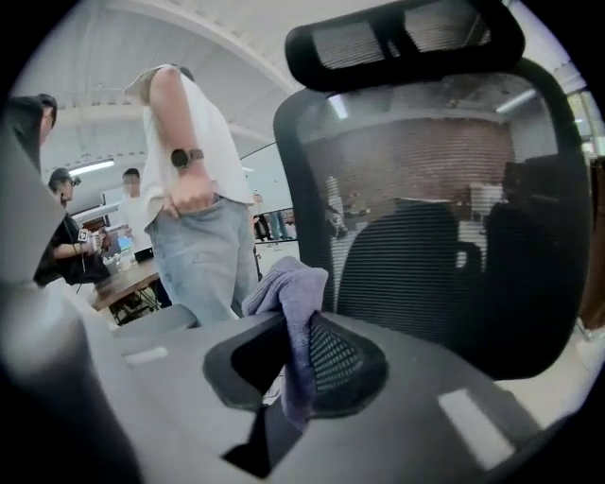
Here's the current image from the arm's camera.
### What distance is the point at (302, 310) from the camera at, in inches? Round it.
4 inches.

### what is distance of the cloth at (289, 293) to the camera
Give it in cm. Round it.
Looks like 9 centimeters.

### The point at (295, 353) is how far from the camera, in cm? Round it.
Around 9 centimeters.

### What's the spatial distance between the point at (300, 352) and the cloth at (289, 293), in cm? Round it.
They're about 5 centimeters apart.

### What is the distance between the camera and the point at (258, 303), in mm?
I'd estimate 96 millimeters.

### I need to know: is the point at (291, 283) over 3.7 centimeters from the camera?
yes

